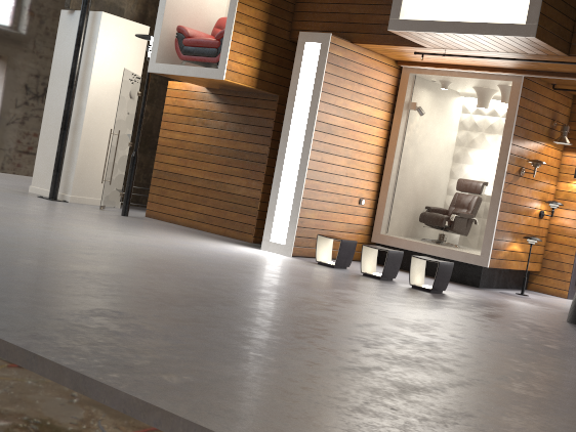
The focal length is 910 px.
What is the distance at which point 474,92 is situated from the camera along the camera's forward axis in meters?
14.3

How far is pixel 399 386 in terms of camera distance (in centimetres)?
520

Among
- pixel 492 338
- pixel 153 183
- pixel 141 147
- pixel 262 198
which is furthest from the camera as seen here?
pixel 141 147

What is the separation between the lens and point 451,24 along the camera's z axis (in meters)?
10.5

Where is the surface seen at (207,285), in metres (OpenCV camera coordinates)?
(-0.71, 0.61, 8.13)

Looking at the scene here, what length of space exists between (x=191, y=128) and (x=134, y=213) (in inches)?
76.0

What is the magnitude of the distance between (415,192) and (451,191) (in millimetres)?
931

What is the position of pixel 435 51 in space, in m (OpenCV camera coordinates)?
(1.96, -2.20, 12.00)

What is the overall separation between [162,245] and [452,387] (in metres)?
6.12

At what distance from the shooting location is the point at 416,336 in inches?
284

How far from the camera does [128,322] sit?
5752 millimetres

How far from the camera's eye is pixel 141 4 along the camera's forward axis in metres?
16.7

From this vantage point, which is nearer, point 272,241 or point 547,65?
point 547,65

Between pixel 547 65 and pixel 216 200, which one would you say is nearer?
pixel 547 65

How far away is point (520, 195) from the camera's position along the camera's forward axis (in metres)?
12.8

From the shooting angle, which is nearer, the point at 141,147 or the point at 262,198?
the point at 262,198

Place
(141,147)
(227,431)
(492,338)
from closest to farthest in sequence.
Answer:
(227,431)
(492,338)
(141,147)

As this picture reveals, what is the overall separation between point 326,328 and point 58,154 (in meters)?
9.48

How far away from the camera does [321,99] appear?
12.3 meters

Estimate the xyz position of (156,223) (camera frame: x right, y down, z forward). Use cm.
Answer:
(-201, 12, 1410)

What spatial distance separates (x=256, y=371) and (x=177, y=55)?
361 inches

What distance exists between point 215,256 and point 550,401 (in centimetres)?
583

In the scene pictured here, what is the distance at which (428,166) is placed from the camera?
1428 centimetres
